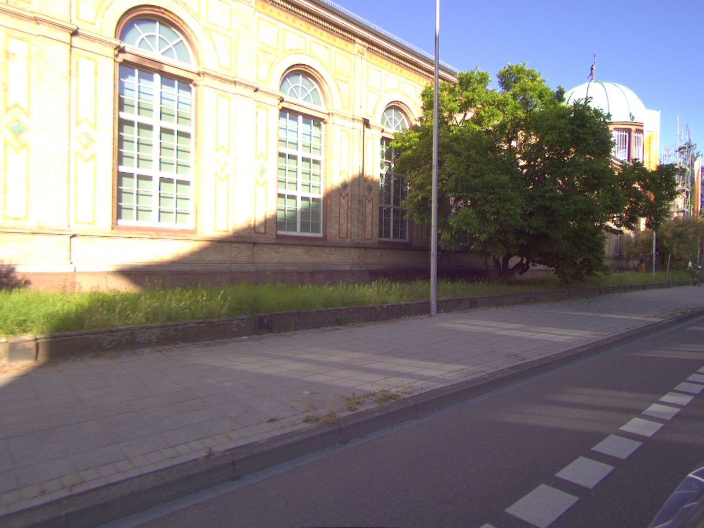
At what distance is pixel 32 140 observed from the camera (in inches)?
395

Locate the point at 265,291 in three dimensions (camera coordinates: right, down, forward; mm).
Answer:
(-1726, 540, 8746)

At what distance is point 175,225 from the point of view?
41.3 feet

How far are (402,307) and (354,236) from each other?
7133mm

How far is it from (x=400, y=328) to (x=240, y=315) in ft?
9.86

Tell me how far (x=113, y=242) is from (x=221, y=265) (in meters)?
2.98

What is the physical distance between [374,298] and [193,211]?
6.45 metres

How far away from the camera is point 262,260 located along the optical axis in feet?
46.2

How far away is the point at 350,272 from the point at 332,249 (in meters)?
1.08

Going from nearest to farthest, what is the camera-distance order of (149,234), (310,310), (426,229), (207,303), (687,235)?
1. (207,303)
2. (310,310)
3. (149,234)
4. (426,229)
5. (687,235)

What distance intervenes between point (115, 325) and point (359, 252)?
1151 centimetres

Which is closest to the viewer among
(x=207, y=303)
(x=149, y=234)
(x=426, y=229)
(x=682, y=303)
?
(x=207, y=303)

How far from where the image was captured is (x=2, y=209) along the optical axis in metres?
9.70

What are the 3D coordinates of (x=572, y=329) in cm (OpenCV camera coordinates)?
(458, 131, 909)

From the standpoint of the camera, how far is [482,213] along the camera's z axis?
13.7 meters

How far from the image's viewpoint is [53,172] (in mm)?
10214

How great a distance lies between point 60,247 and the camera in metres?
10.3

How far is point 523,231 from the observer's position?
14.5 m

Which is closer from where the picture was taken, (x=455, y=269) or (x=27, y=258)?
(x=27, y=258)

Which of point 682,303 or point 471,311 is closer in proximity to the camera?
point 471,311

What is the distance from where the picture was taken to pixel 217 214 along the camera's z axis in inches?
515

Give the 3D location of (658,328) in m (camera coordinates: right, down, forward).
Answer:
(7.18, 1.45, 10.27)

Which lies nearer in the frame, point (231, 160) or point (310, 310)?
point (310, 310)
